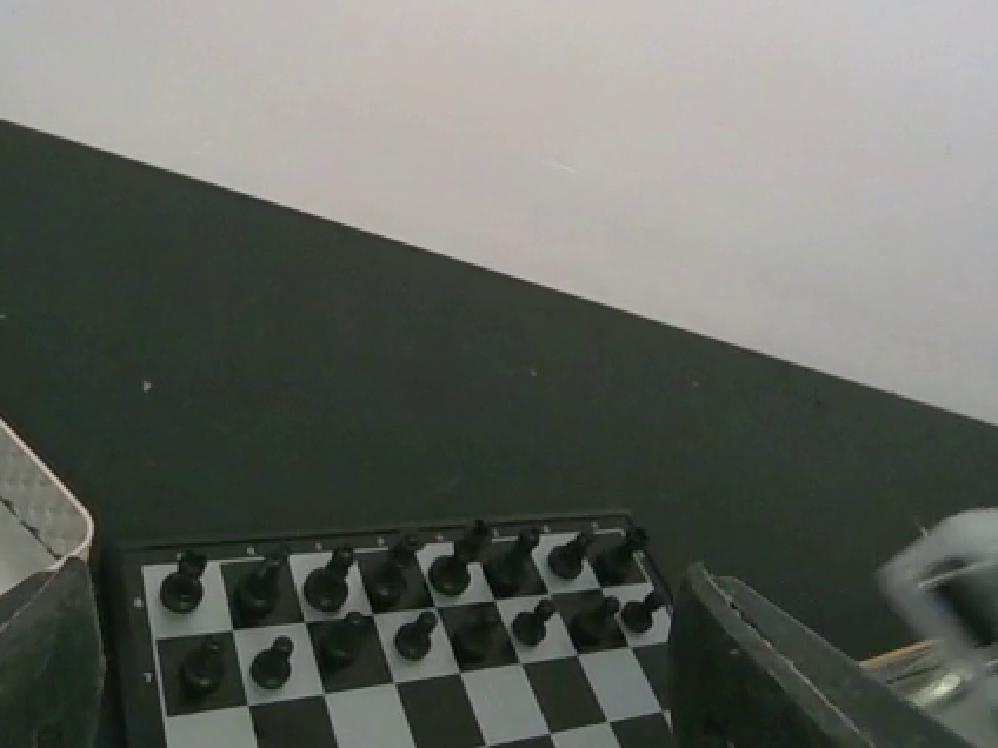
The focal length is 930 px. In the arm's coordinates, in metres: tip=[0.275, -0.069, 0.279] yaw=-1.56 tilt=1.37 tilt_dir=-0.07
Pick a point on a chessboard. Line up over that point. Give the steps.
Chessboard: pixel (429, 695)
Going straight down, the gripper lands: below the picture
Error right in the picture ~ 0.112 m
Error up in the picture ~ 0.147 m
Picture right, in the arm's axes = (cos(yaw), sin(yaw)) = (cos(-1.56), sin(-1.56)) = (0.011, -1.000)
Picture up, in the arm's axes = (-sin(yaw), cos(yaw)) = (1.000, 0.011)
Move = error right * picture right + error up * picture up = 0.112 * (0.011, -1.000) + 0.147 * (1.000, 0.011) = (0.148, -0.110) m
Target = tip + move = (0.275, -0.069) + (0.148, -0.110) = (0.423, -0.179) m
Distance to move = sqrt(0.148**2 + (-0.110)**2) = 0.184 m
Lined up before moving (within 0.02 m)? 0.184 >= 0.02, so no
